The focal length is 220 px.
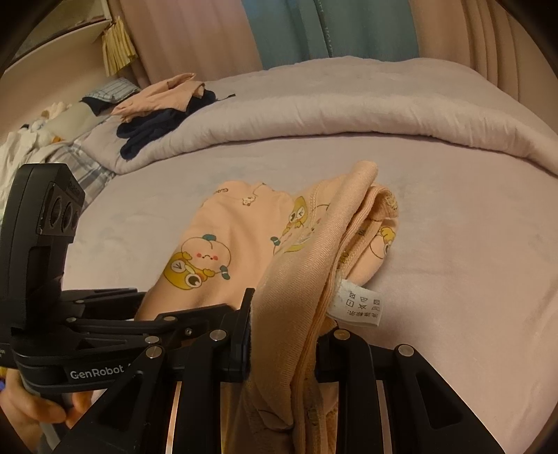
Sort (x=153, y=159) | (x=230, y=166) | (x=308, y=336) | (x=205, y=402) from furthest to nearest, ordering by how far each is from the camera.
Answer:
(x=153, y=159) → (x=230, y=166) → (x=308, y=336) → (x=205, y=402)

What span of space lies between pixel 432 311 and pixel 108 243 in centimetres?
38.8

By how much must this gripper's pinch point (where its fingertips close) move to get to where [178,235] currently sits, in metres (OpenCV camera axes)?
(-0.109, -0.037, 0.086)

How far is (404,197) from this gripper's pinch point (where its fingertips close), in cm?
13.8

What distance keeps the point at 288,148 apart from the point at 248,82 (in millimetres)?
419

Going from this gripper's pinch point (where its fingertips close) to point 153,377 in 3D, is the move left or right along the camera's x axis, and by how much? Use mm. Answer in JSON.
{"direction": "left", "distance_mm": 42}

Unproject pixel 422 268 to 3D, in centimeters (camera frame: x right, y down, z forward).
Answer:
(9.9, 2.2, 12.0)

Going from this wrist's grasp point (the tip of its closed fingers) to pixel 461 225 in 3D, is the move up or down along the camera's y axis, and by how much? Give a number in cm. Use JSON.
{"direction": "up", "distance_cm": 4.6}

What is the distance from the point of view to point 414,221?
146 millimetres

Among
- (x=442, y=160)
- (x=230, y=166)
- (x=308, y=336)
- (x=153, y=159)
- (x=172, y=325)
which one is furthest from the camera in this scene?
(x=153, y=159)

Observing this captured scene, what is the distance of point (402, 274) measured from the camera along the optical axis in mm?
122

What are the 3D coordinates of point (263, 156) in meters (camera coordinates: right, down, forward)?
(-0.018, -0.107, 0.275)

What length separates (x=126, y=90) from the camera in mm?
610

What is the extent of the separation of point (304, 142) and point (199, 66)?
81.6cm

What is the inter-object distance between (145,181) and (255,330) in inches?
15.76

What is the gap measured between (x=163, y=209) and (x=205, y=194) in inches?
2.74

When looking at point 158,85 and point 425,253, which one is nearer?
point 425,253

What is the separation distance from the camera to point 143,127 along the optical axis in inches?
14.25

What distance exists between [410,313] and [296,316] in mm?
81

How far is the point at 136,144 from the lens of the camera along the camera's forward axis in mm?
393

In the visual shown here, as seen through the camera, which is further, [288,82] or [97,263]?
[288,82]

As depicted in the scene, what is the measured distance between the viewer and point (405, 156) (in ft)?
0.662

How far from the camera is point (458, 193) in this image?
152 mm

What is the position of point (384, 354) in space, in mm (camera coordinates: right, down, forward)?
(41, 46, 66)

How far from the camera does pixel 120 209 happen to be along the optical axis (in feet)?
1.038

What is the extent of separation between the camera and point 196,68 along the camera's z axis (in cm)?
67.7
